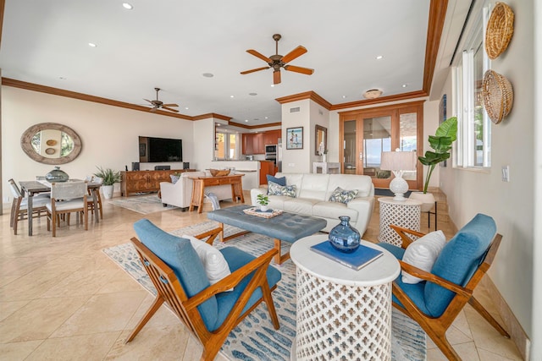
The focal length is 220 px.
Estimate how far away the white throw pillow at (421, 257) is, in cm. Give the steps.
Opposite edges: (439, 230), (410, 284)
Actual size: about 35.7 cm
Size in the image = sqrt((439 - 410)^2 + (284 - 230)^2) = 61 px
Distance = focal length * actual size / size in the image = 220 * 35.7 / 61 = 128.8 cm
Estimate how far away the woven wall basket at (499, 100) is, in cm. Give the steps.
Opposite edges: (494, 70), (494, 124)
Actual size: about 37.9 cm
Size in the image = 124 - 70 = 54 px
Distance = focal length * actual size / size in the image = 220 * 37.9 / 54 = 154.4 cm
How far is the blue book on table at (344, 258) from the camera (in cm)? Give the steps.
Opposite edges: (310, 247), (382, 253)
Actual size: about 39.7 cm
Size in the image = sqrt((382 - 310)^2 + (253 - 247)^2) = 72 px
Distance = focal length * actual size / size in the image = 220 * 39.7 / 72 = 121.3 cm
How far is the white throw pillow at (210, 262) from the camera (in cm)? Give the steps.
Opposite edges: (185, 235), (214, 284)
Actual size: about 29.2 cm
Size in the image = sqrt((214 - 185)^2 + (284 - 235)^2) = 57 px
Distance = focal length * actual size / size in the image = 220 * 29.2 / 57 = 112.7 cm
